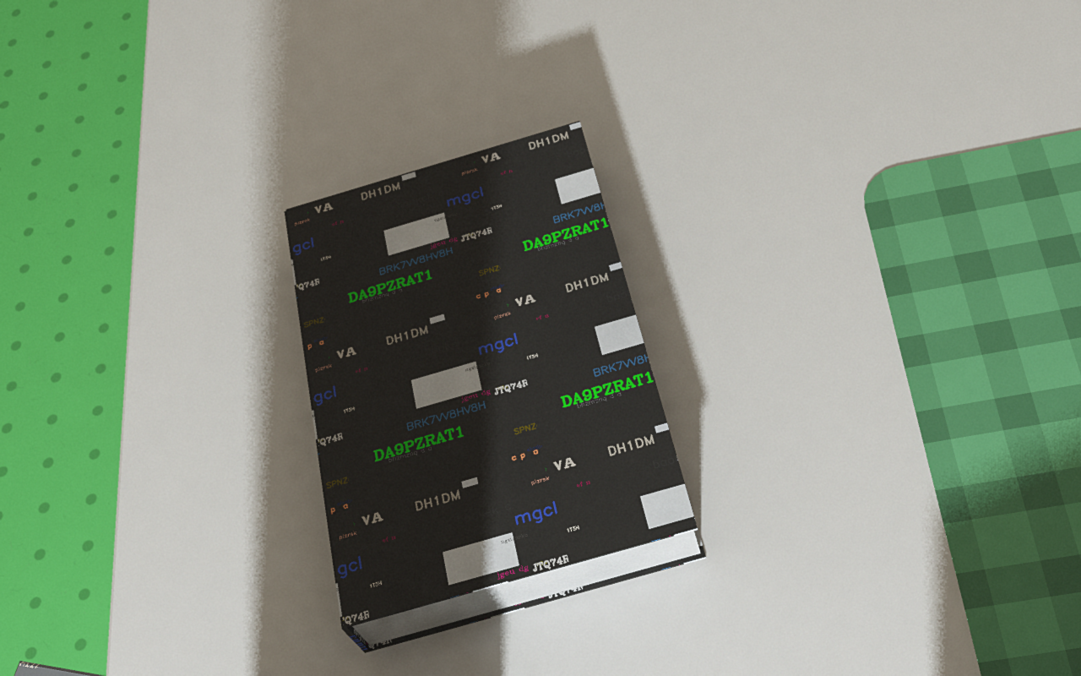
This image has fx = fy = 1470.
Q: how far away is the book at <480, 393> from the camera in this shot
I need it in inches.
A: 21.3
Q: Which object lies further away from the lens, the spot at <574, 171> or the spot at <1009, 504>?
A: spot at <574, 171>
Q: is the spot at <573, 286> further away than 9 inches from cam
Write 1 for yes and 0 for no.
A: 1
Q: Please tell me the depth of the spot at <563, 587> as seen from the camera. I need it in inches.
A: 20.5
Q: What is the true 3D distance from the book at <480, 393> to the spot at <382, 367>, in inches?
A: 1.6
Q: Camera-to-spot at <382, 367> range, in inches?
A: 21.9
